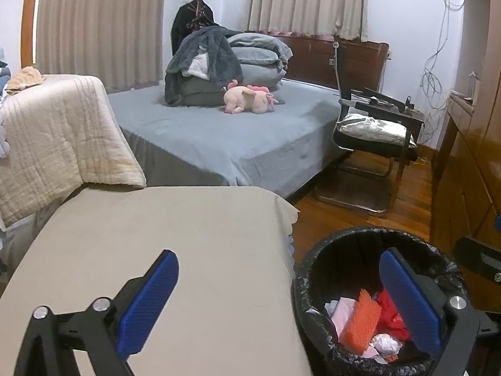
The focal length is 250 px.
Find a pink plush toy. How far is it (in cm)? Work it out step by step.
Pixel: (257, 100)
Edges: (224, 96), (273, 96)
Apparent size = 273 - 224 = 49 px
Real size ≈ 28.4 cm
Distance from the camera = focal length * real size / apparent size = 250 * 28.4 / 49 = 144.9 cm
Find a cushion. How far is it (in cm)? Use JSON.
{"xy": [248, 55], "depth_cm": 148.0}
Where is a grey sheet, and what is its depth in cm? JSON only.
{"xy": [181, 146], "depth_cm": 95.4}
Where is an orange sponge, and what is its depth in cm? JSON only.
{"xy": [357, 335], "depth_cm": 36.1}
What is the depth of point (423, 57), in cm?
193.6
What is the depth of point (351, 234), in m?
0.49
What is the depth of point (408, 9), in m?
1.81
